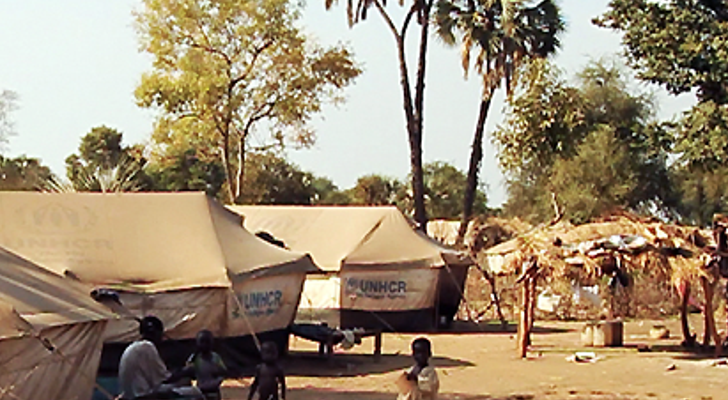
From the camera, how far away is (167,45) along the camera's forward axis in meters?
39.5

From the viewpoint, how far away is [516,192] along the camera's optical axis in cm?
5794

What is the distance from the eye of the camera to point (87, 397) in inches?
402

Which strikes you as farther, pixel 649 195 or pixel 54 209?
pixel 649 195

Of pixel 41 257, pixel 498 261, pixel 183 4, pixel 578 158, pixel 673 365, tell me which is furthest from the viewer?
pixel 578 158

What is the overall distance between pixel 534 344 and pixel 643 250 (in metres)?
3.76

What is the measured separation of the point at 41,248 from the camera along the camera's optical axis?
1722cm

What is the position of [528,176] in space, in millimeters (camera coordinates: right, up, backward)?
(6512, 934, -53783)

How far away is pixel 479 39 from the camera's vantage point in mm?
33137

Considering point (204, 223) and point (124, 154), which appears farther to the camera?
point (124, 154)

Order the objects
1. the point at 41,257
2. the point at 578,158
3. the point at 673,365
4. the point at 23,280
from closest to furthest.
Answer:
1. the point at 23,280
2. the point at 41,257
3. the point at 673,365
4. the point at 578,158

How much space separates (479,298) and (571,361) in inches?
470

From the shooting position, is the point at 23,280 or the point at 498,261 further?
the point at 498,261

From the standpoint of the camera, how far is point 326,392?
1674 centimetres

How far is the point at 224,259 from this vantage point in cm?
1795

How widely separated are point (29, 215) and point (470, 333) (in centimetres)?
1138

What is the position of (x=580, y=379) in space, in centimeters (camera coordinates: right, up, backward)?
(294, -246, -1842)

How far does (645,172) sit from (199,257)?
34906mm

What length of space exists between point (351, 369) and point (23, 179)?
34.0m

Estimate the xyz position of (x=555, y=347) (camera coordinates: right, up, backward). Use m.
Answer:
(3.27, -2.55, -23.16)

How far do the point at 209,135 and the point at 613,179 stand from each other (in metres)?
16.0

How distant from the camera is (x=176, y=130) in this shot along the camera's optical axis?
3987cm

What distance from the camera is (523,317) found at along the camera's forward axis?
21356 millimetres
